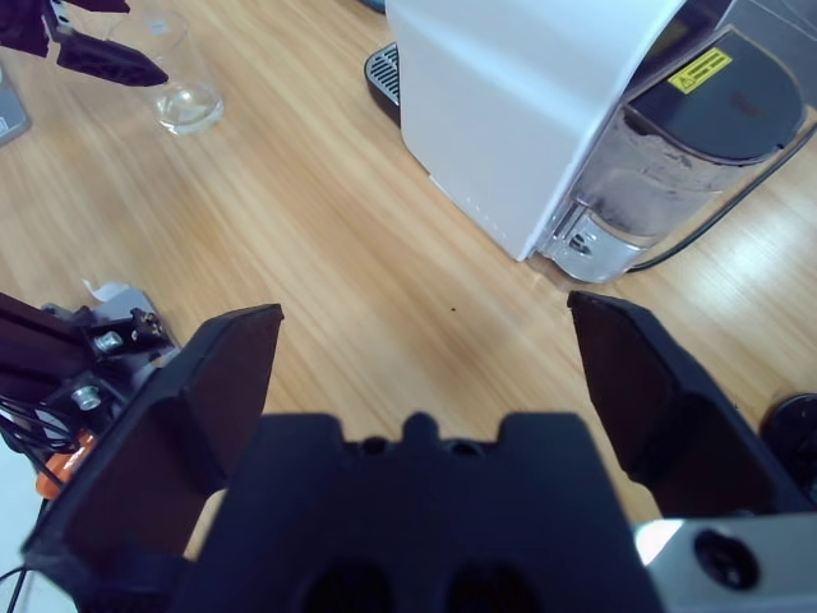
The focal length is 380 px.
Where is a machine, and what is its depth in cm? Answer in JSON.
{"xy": [580, 127], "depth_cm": 20.8}
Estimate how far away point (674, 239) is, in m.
0.354
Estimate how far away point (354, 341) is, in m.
0.315
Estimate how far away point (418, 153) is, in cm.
36.6
